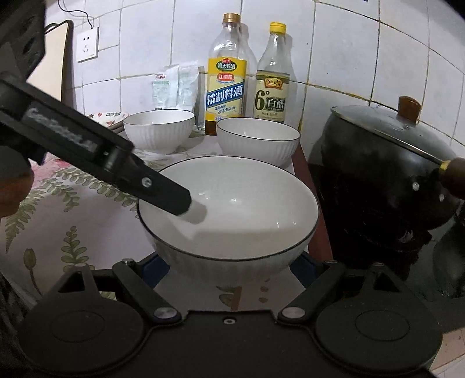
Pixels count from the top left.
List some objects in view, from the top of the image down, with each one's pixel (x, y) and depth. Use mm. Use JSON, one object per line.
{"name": "yellow label glass bottle", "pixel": [227, 71], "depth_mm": 352}
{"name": "white plastic packet", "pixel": [176, 86], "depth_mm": 410}

